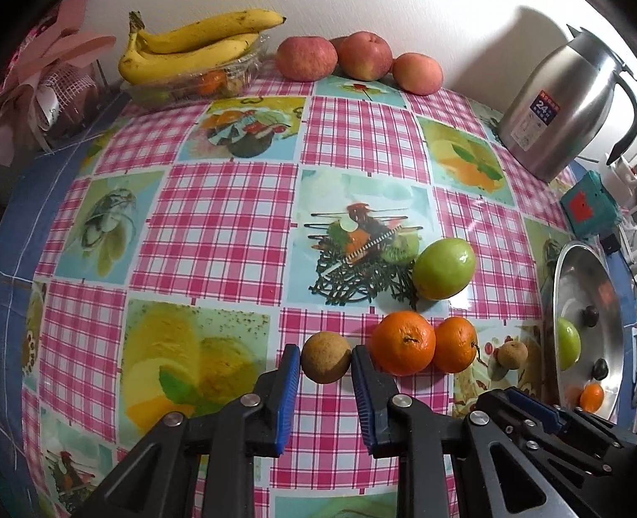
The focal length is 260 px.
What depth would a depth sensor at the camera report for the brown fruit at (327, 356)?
11.7 cm
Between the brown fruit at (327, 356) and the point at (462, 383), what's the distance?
11.9 cm
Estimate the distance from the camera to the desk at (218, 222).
18.9 cm
